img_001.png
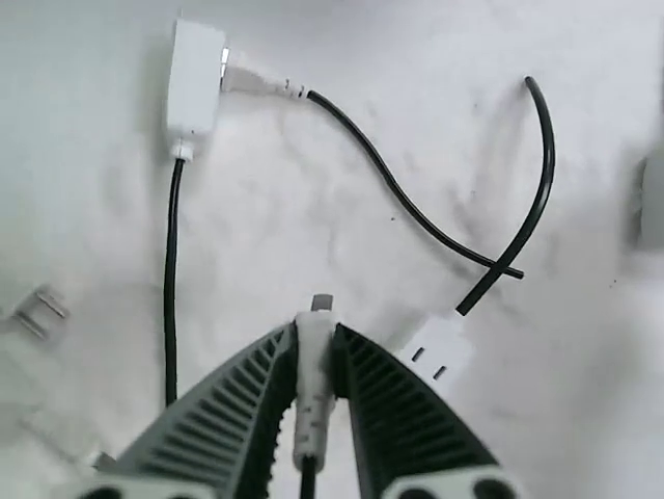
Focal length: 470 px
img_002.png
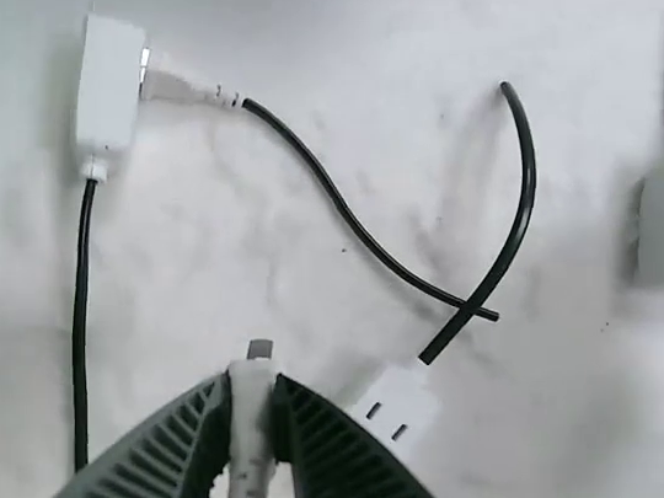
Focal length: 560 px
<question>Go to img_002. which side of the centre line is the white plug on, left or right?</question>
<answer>left</answer>
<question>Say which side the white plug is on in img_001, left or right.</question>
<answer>left</answer>
